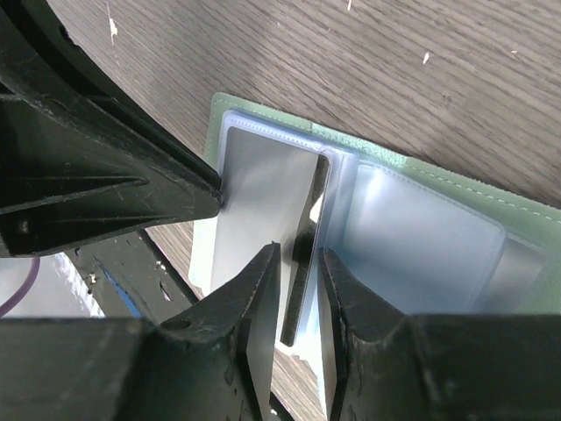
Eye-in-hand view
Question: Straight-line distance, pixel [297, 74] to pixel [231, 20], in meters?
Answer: about 0.045 m

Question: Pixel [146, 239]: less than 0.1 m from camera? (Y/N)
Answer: N

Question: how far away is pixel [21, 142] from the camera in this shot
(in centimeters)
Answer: about 12.6 cm

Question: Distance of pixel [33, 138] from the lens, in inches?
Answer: about 5.0 in

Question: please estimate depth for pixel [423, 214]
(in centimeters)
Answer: about 12.3 cm

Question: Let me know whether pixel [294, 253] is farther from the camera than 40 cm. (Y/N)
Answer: N

